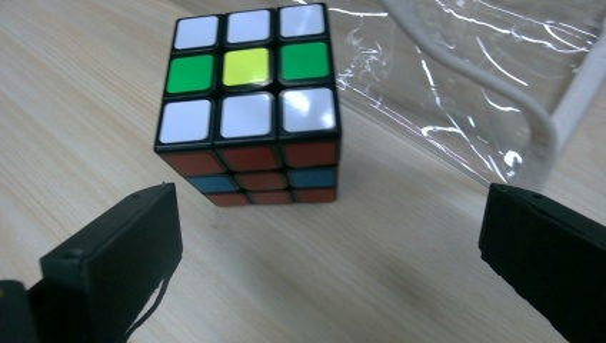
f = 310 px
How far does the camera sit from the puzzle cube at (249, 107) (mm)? Around 94 mm.
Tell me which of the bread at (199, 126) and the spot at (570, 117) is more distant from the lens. I can't spot any bread.
